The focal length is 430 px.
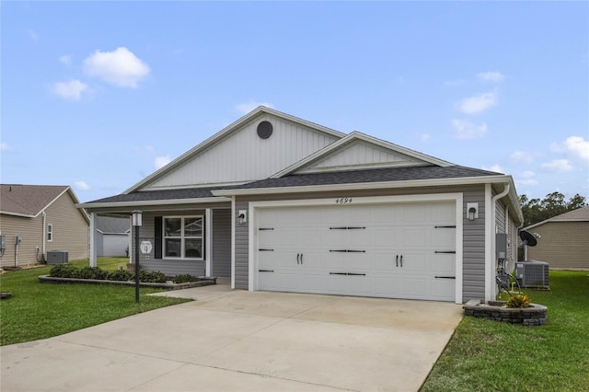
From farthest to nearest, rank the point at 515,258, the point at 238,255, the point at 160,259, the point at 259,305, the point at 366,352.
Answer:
the point at 515,258 → the point at 160,259 → the point at 238,255 → the point at 259,305 → the point at 366,352

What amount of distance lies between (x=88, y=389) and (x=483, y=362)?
4.25 m

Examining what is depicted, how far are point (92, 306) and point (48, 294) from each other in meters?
2.93

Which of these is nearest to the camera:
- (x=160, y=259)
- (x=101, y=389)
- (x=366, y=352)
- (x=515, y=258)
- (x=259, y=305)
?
(x=101, y=389)

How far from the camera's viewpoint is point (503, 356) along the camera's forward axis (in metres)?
5.18

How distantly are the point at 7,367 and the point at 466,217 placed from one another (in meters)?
7.94

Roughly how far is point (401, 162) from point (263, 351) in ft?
23.4

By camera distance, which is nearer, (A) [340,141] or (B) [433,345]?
(B) [433,345]

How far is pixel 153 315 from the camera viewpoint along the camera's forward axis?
26.0ft

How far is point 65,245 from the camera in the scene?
2612cm

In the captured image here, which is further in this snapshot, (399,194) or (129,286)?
(129,286)

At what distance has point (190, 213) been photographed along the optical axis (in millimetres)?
14797

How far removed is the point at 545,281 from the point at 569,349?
27.0 feet

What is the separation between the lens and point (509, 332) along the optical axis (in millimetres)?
6402

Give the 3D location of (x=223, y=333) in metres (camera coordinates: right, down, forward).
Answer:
(-1.06, 2.05, 6.45)

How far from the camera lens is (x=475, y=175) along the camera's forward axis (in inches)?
346

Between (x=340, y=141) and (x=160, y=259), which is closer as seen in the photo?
(x=340, y=141)

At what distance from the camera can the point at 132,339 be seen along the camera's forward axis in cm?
624

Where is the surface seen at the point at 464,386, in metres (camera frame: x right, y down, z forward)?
(1.66, 1.86, 4.22)

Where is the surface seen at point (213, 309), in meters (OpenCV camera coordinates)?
(-1.59, 2.21, 8.43)

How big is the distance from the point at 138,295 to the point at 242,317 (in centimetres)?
293

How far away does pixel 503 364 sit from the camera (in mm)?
4859

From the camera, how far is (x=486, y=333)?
634 centimetres
